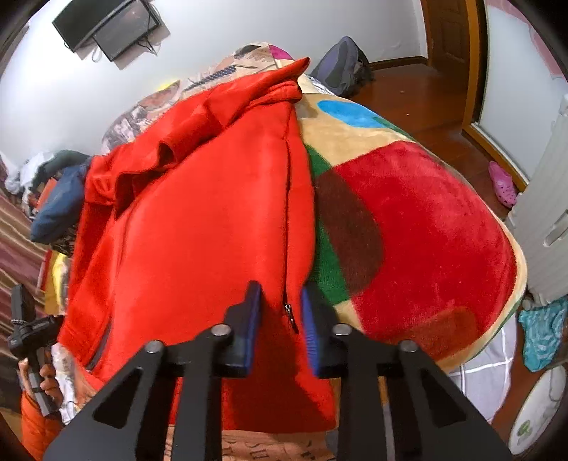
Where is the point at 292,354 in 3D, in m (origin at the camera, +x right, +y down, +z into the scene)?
(0.007, 0.060, 0.098)

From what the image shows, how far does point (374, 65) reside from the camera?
4.039 ft

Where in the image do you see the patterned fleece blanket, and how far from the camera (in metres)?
[419, 227], 0.119 metres

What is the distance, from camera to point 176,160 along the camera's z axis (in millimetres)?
214

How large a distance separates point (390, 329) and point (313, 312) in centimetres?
5.1

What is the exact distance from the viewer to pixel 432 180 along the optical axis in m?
0.135

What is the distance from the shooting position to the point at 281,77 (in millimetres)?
240

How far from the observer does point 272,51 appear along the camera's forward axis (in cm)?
56.8

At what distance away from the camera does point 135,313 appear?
12.0 cm

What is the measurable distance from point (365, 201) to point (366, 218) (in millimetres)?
15

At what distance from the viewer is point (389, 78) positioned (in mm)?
1154

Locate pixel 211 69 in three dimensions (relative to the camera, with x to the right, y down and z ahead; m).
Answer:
(-0.225, -0.562, 0.567)

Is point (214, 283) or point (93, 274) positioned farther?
point (93, 274)

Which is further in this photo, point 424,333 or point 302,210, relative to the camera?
point 302,210

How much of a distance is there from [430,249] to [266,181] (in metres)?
0.120

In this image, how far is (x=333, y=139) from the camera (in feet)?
0.661

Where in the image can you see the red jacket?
(199,220)

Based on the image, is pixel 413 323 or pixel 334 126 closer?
pixel 413 323

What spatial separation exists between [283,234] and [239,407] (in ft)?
0.324
